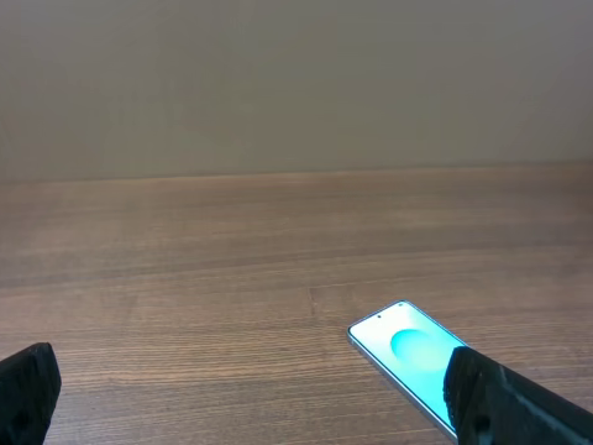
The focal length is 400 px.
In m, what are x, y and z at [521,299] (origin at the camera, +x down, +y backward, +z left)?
(0.071, -0.384, -0.205)

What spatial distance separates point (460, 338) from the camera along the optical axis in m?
0.338

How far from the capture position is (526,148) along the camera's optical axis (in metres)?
0.672

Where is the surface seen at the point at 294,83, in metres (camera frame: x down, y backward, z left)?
(-0.195, -0.564, 0.004)

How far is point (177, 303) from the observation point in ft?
1.179

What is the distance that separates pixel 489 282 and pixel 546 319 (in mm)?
56

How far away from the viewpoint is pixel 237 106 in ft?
1.866

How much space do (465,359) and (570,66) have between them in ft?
2.229

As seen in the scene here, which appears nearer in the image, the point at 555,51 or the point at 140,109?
the point at 140,109

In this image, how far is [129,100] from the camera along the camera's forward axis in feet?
1.773

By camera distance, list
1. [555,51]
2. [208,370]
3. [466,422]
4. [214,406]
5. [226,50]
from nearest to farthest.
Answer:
[466,422]
[214,406]
[208,370]
[226,50]
[555,51]

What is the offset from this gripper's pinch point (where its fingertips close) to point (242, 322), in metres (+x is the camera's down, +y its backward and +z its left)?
(0.052, -0.248, 0.037)

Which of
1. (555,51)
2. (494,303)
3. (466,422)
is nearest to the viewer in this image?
(466,422)

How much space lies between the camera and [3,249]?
1.388 ft

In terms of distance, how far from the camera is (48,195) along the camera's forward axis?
539 millimetres

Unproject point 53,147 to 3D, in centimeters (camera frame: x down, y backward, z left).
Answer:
(-11.0, -55.6, 35.7)

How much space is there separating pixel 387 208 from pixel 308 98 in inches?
7.63

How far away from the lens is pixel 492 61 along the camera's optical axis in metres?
0.591

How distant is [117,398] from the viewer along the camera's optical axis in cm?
27.1

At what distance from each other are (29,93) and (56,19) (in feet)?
0.355

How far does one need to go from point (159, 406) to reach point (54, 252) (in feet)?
0.816

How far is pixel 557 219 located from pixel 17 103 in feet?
2.378

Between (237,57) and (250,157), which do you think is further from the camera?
(250,157)

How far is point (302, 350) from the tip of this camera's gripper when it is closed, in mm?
234

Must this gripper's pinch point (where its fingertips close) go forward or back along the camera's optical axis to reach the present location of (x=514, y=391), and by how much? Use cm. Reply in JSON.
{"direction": "back", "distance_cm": 1.9}

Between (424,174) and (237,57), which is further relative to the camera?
(424,174)

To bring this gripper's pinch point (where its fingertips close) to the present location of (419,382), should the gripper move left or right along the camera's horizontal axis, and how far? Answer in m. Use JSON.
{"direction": "right", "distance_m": 0.096}
